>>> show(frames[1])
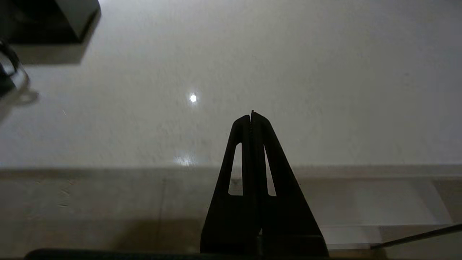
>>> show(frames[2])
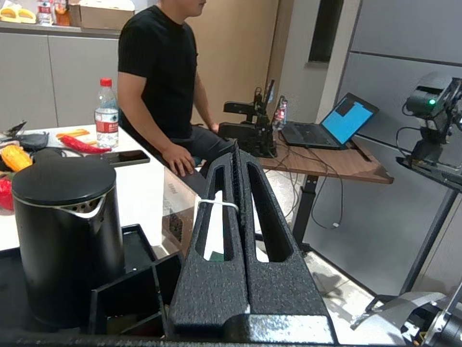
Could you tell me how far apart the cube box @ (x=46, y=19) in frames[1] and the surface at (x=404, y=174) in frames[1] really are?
It comes to 56.6 cm.
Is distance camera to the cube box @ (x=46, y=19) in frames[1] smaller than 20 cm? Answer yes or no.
No.
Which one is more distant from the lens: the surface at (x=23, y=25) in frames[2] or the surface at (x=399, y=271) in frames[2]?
the surface at (x=23, y=25) in frames[2]
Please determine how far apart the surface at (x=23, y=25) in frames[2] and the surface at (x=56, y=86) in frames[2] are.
Around 35.4 cm.
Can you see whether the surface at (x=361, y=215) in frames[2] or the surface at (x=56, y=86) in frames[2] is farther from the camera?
Probably the surface at (x=56, y=86) in frames[2].
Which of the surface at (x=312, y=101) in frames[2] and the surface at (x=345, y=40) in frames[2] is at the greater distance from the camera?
The farther one is the surface at (x=312, y=101) in frames[2].
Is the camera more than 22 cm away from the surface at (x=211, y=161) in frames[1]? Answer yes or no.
Yes.
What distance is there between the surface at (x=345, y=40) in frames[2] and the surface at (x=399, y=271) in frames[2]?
Roughly 108.2 cm.
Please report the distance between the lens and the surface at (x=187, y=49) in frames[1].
Roughly 40.5 cm from the viewpoint.
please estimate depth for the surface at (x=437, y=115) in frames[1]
Around 33.4 cm.
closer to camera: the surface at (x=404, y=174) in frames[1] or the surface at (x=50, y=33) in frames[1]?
Pretty sure it's the surface at (x=404, y=174) in frames[1].
